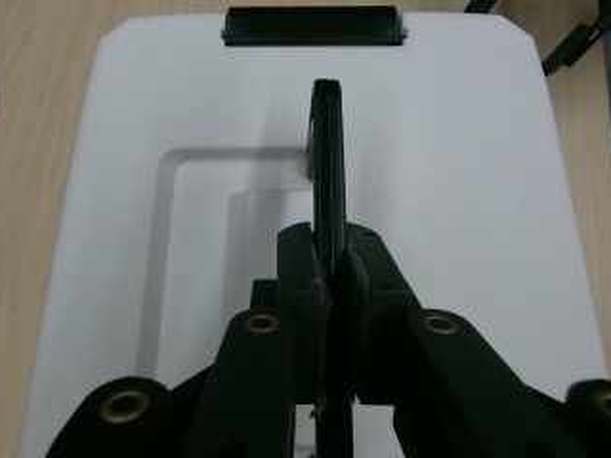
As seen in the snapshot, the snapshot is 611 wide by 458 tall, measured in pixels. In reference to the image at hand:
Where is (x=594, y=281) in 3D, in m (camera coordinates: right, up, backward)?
(0.195, -0.036, -0.286)

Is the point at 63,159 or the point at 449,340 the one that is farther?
the point at 63,159

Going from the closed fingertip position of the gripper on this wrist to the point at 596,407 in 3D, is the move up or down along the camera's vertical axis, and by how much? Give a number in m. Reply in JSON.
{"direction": "down", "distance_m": 0.017}

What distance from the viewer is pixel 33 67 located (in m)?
0.347

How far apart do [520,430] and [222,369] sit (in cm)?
4.0

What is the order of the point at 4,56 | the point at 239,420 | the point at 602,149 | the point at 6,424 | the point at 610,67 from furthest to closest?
the point at 610,67 > the point at 4,56 > the point at 602,149 > the point at 6,424 > the point at 239,420

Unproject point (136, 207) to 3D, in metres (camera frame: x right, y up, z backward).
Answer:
(-0.057, 0.007, -0.137)

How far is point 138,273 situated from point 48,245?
21.9 cm

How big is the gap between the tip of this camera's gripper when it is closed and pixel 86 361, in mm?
75

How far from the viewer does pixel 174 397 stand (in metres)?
0.061

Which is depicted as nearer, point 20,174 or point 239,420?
point 239,420

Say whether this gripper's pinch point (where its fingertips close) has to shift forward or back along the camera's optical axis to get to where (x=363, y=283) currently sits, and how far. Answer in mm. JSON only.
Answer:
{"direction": "back", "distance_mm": 35}

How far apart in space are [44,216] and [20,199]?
1.06 inches

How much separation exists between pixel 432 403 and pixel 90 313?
10.3 cm

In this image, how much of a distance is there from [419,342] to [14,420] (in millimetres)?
306

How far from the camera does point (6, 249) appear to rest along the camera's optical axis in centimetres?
29.8

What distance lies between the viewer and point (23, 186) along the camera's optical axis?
31.4 cm

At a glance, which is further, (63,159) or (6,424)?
(63,159)

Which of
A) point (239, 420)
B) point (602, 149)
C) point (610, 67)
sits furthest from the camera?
point (610, 67)

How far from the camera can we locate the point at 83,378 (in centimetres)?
11.5

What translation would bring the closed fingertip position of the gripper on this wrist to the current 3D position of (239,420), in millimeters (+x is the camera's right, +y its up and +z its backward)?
(-13, -16, 62)

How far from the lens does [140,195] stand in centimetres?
13.8

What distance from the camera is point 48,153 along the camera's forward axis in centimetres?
32.2

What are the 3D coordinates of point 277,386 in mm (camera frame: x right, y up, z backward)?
(-4, -22, -57)

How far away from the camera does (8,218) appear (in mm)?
305

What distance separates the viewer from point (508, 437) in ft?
0.163

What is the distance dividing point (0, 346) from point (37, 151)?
15.1 centimetres
